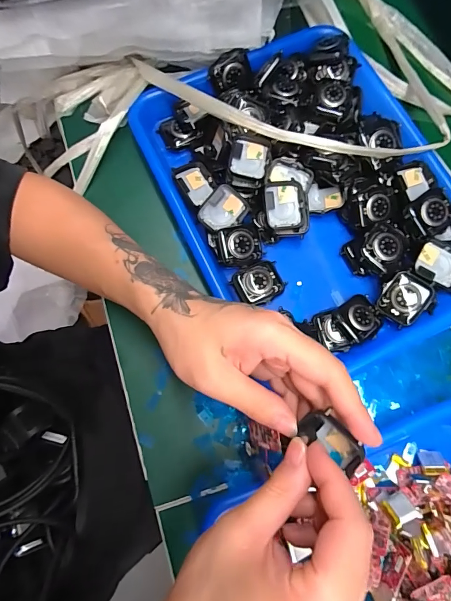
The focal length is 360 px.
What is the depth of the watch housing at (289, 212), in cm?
33.2
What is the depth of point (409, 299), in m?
0.309
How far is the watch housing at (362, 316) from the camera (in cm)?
32.1
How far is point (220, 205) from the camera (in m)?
0.334
